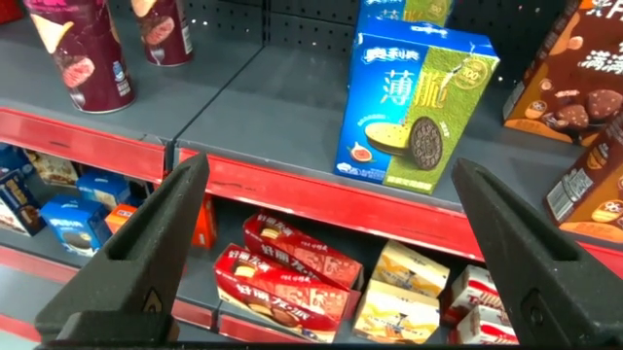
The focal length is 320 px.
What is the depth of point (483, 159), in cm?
32.3
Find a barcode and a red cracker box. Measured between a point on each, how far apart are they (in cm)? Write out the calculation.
Barcode: at (559, 200), depth ~ 25.8 cm
Red cracker box: at (286, 297), depth ~ 50.6 cm
Offset across the image ~ 29.8 cm
Depth offset = 50.6 - 25.8 = 24.8 cm
Straight-line distance = sqrt(offset across the image**2 + depth offset**2) = sqrt(29.8**2 + 24.8**2) = 38.8 cm
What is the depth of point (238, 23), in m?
0.495
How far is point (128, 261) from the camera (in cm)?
7.3
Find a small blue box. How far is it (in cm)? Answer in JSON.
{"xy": [74, 215], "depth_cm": 59.9}
